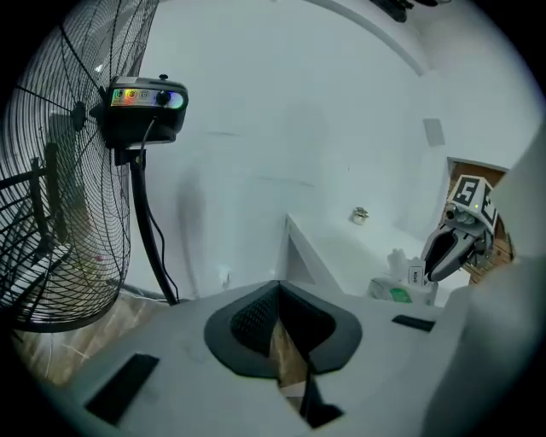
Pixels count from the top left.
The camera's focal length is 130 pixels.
depth to point [222, 165] (millimetres):
449
point [173, 148] range from camera (millimetres):
387
distance from camera to point [170, 141] (millimetres):
222
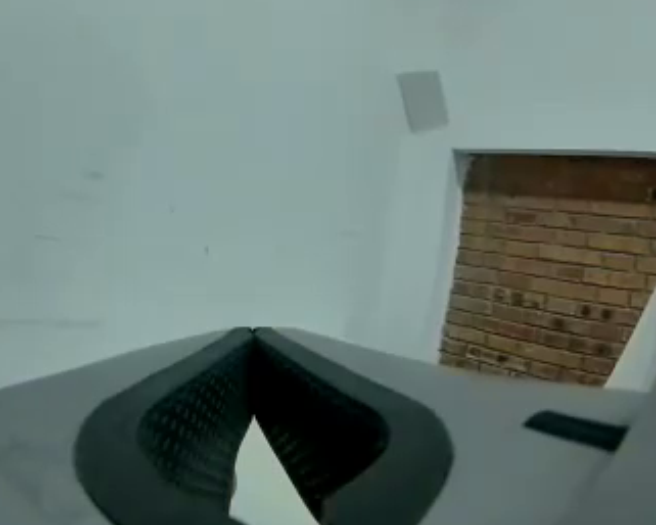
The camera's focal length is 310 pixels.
depth to point [501, 76] (millimetres):
923
point [328, 229] range from camera (millimetres):
749
distance from camera to point [127, 348] (millimetres):
393
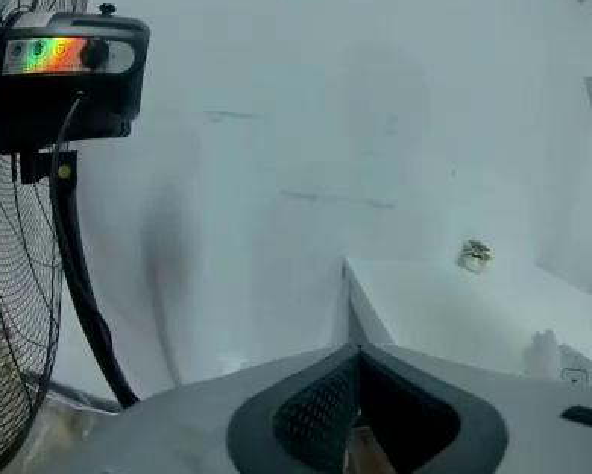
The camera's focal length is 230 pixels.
depth to point [333, 271] (millimetres):
541
point [393, 327] range from camera (millimetres):
291
distance from camera to point [450, 304] (millimetres):
350
